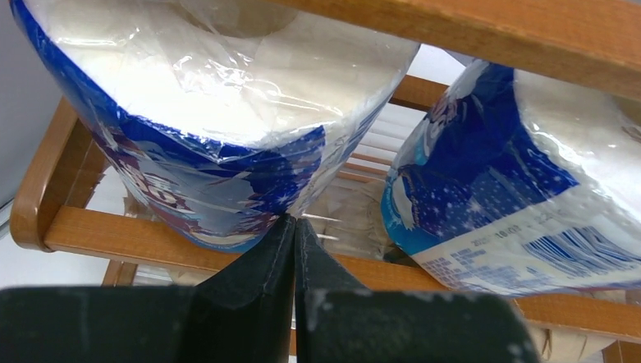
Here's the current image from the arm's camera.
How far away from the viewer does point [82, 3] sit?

75 millimetres.

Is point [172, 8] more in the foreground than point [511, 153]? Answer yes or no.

Yes.

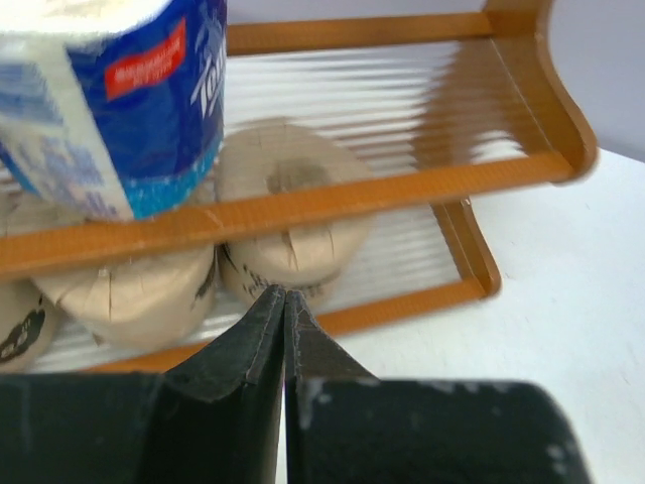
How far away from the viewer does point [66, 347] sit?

313 millimetres.

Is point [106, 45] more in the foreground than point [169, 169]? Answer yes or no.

Yes.

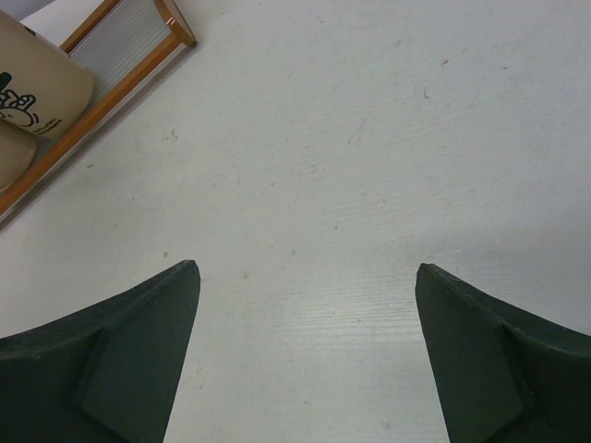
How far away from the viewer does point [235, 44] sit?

414 millimetres.

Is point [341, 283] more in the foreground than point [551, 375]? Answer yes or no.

No.

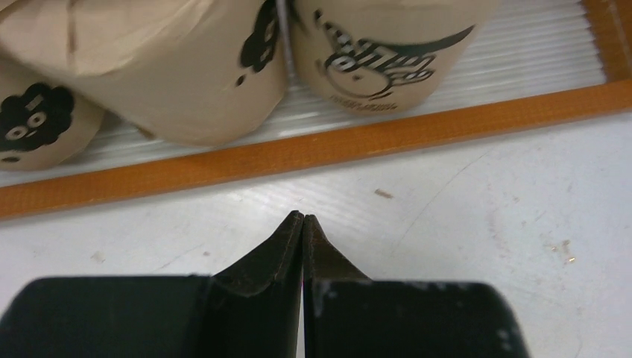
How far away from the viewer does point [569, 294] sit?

209 millimetres.

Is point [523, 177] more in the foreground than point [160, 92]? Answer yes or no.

No.

